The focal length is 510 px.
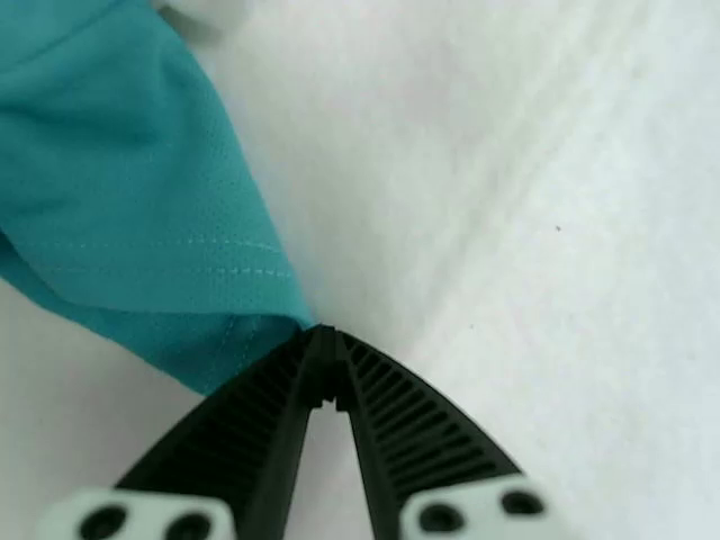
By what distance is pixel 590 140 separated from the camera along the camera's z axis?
0.118 metres

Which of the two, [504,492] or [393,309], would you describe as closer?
[504,492]

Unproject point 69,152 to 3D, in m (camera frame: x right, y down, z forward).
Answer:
(-0.064, -0.026, 0.112)

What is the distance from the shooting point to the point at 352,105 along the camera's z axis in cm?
12.2

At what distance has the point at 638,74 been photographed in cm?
11.4

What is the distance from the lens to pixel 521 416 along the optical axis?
0.130m

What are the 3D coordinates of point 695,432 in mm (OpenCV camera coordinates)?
(81, 39, 123)

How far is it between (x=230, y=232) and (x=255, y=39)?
4.7cm

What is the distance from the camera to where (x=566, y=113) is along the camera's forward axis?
0.117 meters

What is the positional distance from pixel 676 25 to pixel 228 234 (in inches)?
4.33

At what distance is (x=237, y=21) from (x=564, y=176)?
8.5 centimetres

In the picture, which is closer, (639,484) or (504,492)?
(504,492)

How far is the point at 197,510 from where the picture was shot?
7.3 centimetres

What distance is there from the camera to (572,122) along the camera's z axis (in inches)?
4.63

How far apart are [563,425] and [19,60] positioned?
0.148 m

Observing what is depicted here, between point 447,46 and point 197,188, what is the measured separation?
6.6cm

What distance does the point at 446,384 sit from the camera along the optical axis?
0.130 metres

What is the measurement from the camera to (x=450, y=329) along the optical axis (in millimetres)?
128

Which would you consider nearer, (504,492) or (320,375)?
(504,492)

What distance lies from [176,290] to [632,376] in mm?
111

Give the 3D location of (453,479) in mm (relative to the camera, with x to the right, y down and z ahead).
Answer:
(15, 34, 83)
